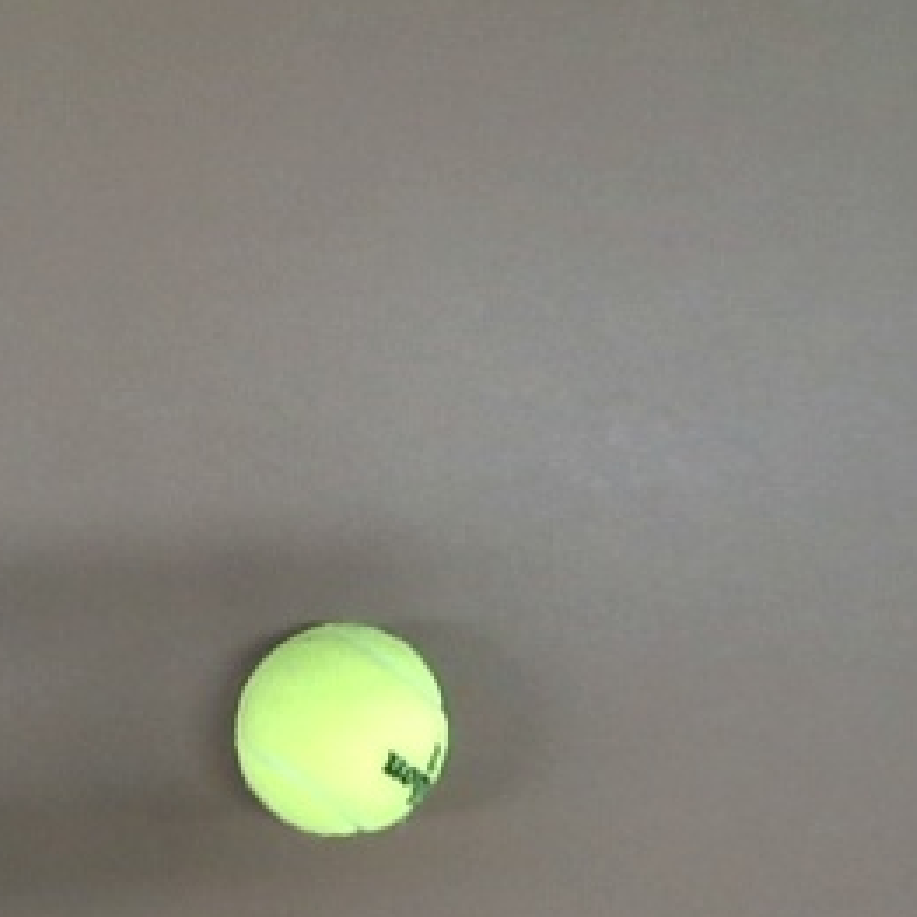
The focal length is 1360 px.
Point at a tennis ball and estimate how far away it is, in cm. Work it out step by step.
Location: (341, 719)
Endpoints: (236, 729), (446, 729)
Size in the image = 446 − 236 = 210 px
Physical size ≈ 6.6 cm
Depth = focal length × physical size ÷ size in the image = 1360 × 6.6 ÷ 210 = 42.7 cm
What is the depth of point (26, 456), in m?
0.46
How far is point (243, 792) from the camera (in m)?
0.47
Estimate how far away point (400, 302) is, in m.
0.46
